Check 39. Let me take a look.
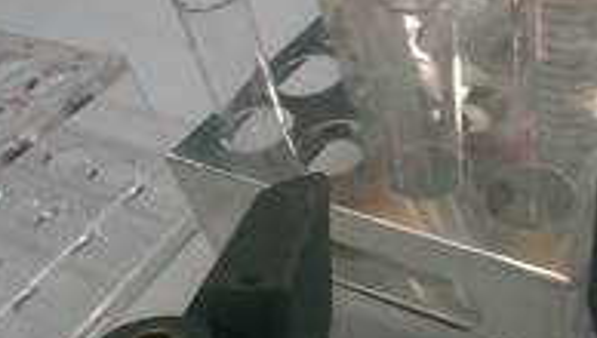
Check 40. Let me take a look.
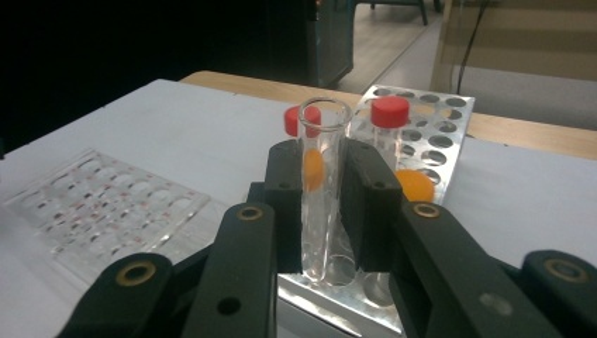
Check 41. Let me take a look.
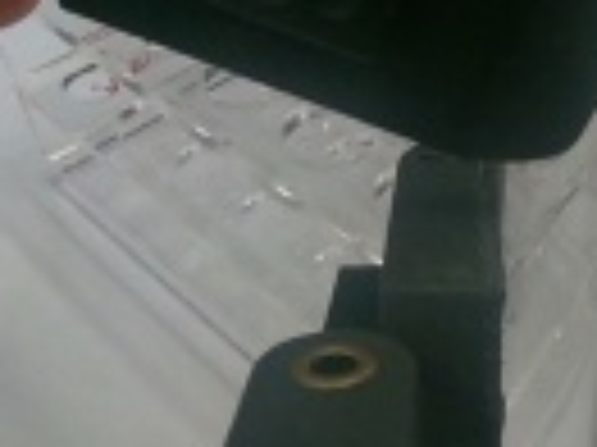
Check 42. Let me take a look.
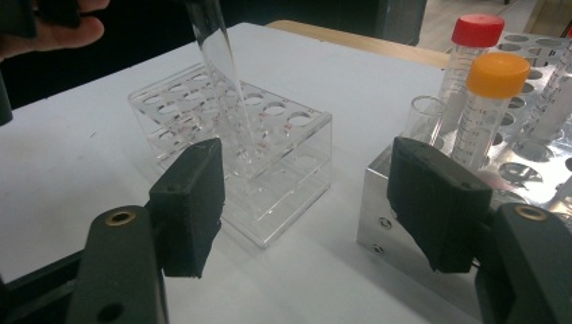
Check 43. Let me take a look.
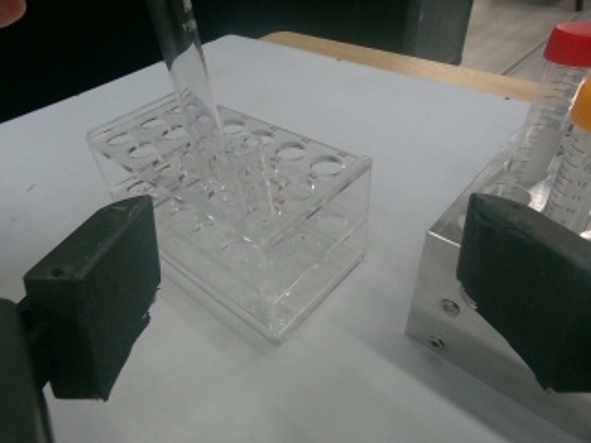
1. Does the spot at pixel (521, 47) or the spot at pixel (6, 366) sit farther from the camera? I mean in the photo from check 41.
the spot at pixel (6, 366)
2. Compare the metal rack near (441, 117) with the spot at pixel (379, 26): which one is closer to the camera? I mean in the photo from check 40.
the metal rack near (441, 117)
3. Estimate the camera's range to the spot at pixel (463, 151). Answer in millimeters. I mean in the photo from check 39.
147 mm
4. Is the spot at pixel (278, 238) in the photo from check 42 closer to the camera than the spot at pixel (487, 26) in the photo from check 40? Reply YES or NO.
YES
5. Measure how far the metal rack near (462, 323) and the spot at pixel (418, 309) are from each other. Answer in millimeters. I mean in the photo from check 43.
21 mm
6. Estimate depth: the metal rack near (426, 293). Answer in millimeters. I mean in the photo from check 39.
151 mm
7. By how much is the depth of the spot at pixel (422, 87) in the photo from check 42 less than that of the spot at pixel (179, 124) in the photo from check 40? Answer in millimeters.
102 mm
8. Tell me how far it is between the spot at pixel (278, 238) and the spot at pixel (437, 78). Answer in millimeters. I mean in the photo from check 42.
299 mm
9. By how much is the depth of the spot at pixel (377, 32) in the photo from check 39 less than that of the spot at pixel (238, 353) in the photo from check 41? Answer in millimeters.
85 mm
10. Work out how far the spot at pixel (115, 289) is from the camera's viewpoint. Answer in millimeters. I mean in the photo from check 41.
255 mm
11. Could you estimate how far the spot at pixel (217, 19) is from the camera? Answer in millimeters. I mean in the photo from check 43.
1007 mm
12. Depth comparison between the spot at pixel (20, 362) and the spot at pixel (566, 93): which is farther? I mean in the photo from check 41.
the spot at pixel (20, 362)
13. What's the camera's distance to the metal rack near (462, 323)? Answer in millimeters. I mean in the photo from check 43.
177 mm
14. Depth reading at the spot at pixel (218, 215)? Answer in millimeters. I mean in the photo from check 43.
183 mm
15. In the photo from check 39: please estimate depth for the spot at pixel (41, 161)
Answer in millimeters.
217 mm
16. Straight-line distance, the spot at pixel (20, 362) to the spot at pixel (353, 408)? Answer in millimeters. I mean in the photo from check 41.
188 mm
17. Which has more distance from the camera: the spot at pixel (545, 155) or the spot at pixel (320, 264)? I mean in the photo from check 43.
the spot at pixel (320, 264)
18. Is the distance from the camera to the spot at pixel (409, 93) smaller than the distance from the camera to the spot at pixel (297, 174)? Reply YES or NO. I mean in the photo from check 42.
NO
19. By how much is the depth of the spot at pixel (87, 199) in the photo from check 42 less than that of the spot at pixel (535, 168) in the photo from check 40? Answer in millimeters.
57 mm
